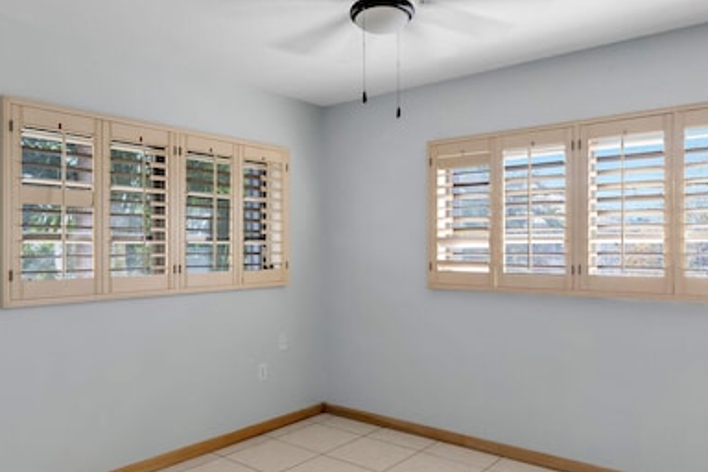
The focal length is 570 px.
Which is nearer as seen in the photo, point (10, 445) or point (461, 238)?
point (10, 445)

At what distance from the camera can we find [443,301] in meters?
3.92

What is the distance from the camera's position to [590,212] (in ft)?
10.8

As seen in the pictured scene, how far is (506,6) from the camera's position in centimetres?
271

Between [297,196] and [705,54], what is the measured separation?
2.68 m

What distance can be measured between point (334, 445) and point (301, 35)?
8.61 ft

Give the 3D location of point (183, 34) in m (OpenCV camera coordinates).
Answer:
(-0.91, -1.07, 2.99)

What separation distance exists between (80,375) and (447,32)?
2.68 metres

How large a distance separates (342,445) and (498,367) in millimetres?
1172

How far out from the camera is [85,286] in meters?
2.98

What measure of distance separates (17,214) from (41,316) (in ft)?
1.76

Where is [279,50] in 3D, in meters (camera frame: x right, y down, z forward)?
(-0.44, -1.06, 3.26)

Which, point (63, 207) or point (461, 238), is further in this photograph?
point (461, 238)

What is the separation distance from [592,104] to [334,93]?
1751 millimetres

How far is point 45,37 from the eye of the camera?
113 inches

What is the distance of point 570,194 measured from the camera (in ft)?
11.1

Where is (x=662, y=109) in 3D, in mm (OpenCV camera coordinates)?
(1612, -661, 3106)

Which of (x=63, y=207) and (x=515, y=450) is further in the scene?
(x=515, y=450)

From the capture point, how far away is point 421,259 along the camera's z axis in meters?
4.03

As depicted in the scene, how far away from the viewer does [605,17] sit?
289 centimetres

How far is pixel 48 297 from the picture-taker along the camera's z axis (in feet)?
9.28
